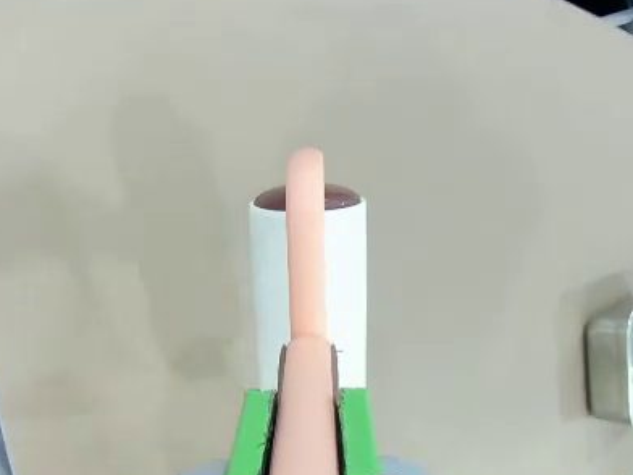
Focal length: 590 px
Q: Which is nearer in depth, the spot at pixel (527, 422) or the spot at pixel (383, 407)?
A: spot at pixel (383, 407)
Q: how far away is the spot at pixel (393, 154) from the spot at pixel (49, 270)
Measure in centimeters.
A: 24.6
Q: how far between the spot at pixel (222, 454) and the spot at pixel (100, 349)
Measure in centimeters.
A: 9.1
Q: what is the distance from camera to the spot at pixel (554, 341) minus the distance to the spot at pixel (100, 349)
Measure in centimeters.
A: 24.6
Q: From where this photo was taken, how far away is the spot at pixel (49, 270)? Measure in centimeters.
A: 26.2
Q: What's the range from the camera to the spot at pixel (393, 154)? Measure in centimeters.
A: 40.9
